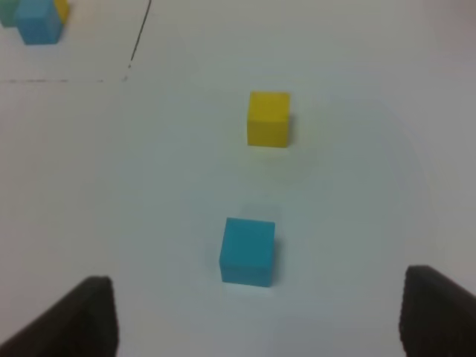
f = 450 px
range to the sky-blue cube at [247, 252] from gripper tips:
222 millimetres
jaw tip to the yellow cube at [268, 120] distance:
323 millimetres
